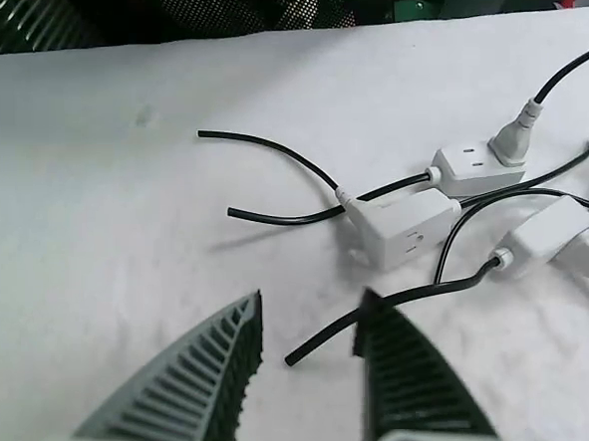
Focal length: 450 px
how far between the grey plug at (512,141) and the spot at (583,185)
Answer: I get 2.4 in.
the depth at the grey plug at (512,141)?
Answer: About 10.1 in.
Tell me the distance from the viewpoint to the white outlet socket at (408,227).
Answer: The camera is 9.1 in from the white outlet socket at (408,227).
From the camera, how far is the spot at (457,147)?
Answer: The spot at (457,147) sits about 10.7 in away.
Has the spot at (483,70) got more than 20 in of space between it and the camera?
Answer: no
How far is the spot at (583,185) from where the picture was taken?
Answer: Its depth is about 10.9 in.
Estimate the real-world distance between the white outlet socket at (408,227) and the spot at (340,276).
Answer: It's about 1.8 in.
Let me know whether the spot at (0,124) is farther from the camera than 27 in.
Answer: no
